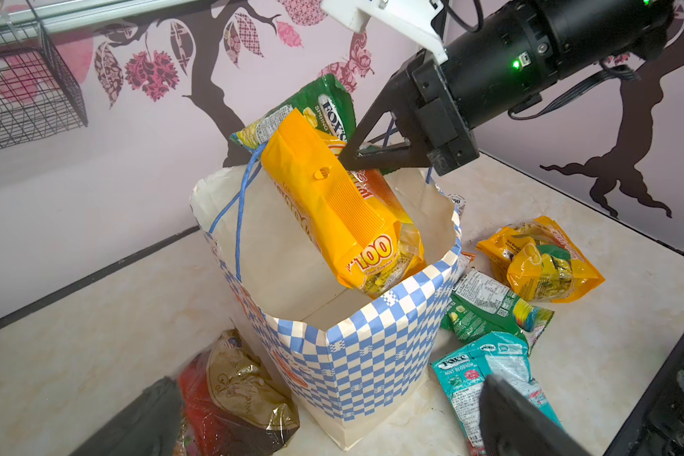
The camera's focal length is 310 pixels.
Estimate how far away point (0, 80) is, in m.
0.44
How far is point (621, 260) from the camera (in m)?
0.57
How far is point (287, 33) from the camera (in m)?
0.66
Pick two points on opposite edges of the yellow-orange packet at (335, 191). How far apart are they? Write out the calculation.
Real size ≈ 15.8 cm
Endpoints: (286, 118), (396, 283)
Size in the image = √((396 − 286)² + (283 − 118)²) = 198 px
